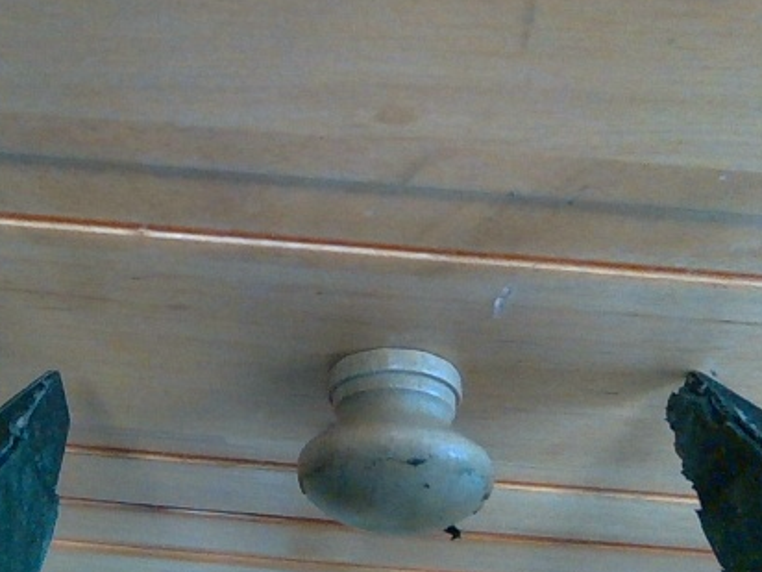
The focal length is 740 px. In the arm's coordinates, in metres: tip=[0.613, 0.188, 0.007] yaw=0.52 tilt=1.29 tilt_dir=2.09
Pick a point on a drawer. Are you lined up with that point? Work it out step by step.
Drawer: pixel (169, 287)
Spot straight below the gripper: (356, 388)
Error right in the image ≈ -0.024 m
Error up in the image ≈ 0.001 m
Image right, in the arm's axes = (cos(yaw), sin(yaw)) = (cos(0.52), sin(0.52)) = (0.868, 0.497)
Image up, in the arm's axes = (-sin(yaw), cos(yaw)) = (-0.497, 0.868)
Move = error right · image right + error up · image up = -0.024 · (0.868, 0.497) + 0.001 · (-0.497, 0.868) = (-0.021, -0.011) m
New position = tip + move = (0.613, 0.188) + (-0.021, -0.011) = (0.592, 0.177) m
Distance to move = √((-0.021)² + (-0.011)²) = 0.024 m
Lined up (within 0.02 m)? 0.024 ≥ 0.02, so no
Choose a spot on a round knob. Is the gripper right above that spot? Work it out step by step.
Round knob: pixel (394, 439)
Spot straight below the gripper: (356, 388)
Error right in the image ≈ 0.003 m
Error up in the image ≈ -0.012 m
Image right, in the arm's axes = (cos(yaw), sin(yaw)) = (cos(0.52), sin(0.52)) = (0.868, 0.497)
Image up, in the arm's axes = (-sin(yaw), cos(yaw)) = (-0.497, 0.868)
Move = error right · image right + error up · image up = 0.003 · (0.868, 0.497) + (-0.012) · (-0.497, 0.868) = (0.009, -0.009) m
New position = tip + move = (0.613, 0.188) + (0.009, -0.009) = (0.622, 0.179) m
Distance to move = √(0.009² + (-0.009)²) = 0.013 m
Lined up (within 0.02 m)? 0.013 < 0.02, so yes
